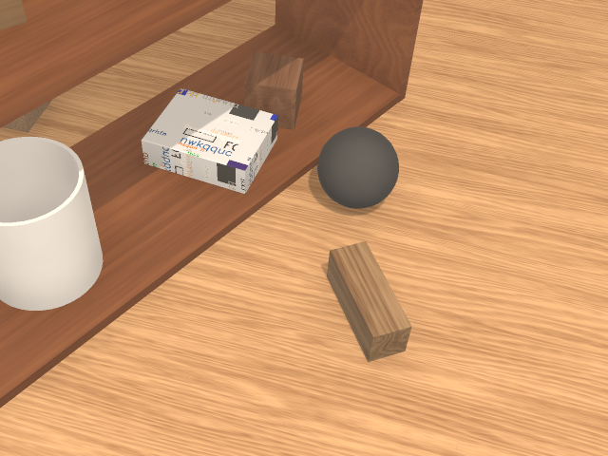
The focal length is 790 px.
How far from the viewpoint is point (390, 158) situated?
24.44 inches

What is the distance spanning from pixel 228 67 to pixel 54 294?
306 mm

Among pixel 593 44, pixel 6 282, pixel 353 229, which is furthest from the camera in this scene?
pixel 593 44

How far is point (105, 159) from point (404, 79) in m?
0.282

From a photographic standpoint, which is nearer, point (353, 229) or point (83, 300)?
point (83, 300)

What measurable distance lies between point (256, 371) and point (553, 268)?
25.4 cm

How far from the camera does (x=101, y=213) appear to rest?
0.628 m

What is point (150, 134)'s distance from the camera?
2.132 feet

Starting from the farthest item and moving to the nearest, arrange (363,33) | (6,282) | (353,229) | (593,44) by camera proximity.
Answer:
1. (593,44)
2. (363,33)
3. (353,229)
4. (6,282)

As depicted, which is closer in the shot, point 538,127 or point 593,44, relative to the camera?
point 538,127

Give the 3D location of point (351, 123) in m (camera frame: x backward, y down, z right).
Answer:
(-0.715, -0.095, 0.044)

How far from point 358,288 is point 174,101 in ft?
0.804

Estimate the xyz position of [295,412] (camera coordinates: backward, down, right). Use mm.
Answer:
(-530, 125, -5)

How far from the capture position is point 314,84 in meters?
0.750

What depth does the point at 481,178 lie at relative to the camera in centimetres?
69.0

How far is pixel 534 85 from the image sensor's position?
782 millimetres

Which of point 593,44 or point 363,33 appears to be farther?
point 593,44

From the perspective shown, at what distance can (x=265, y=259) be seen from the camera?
2.023 ft

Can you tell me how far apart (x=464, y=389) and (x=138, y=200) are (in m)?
0.295

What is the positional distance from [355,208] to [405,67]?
0.162m

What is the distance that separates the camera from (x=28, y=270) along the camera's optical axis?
1.733 ft

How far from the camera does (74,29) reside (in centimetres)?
43.7

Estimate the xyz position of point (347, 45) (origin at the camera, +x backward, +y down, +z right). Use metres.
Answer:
(-0.758, -0.176, 0.042)
